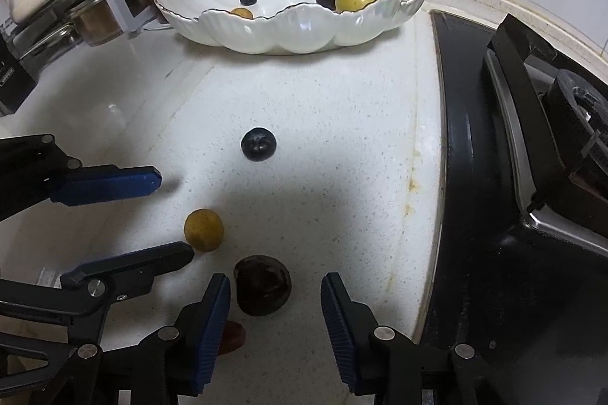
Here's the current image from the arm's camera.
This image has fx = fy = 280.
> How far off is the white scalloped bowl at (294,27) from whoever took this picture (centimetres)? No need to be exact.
17cm.
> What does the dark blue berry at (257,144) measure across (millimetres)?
22mm.
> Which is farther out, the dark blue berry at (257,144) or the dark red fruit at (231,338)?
The dark blue berry.
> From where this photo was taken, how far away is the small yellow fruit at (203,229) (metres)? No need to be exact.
0.14m.
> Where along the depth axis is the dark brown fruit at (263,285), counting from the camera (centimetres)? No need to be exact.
12cm.
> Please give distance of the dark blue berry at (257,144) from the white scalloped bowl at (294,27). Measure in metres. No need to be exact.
0.09m.
